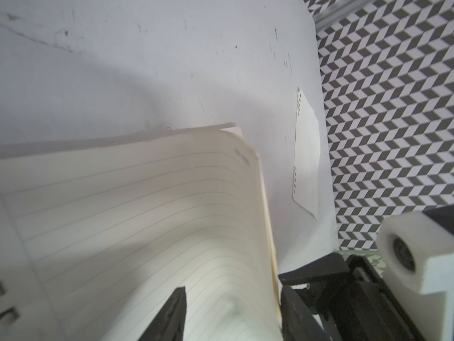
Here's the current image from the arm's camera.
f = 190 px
* **sideways and up-down gripper shift to the top cream-white lined paper page located at 106,226:** left: 5.5cm; up: 2.7cm
* **the top cream-white lined paper page located at 106,226 z distance from camera:** 9.2cm
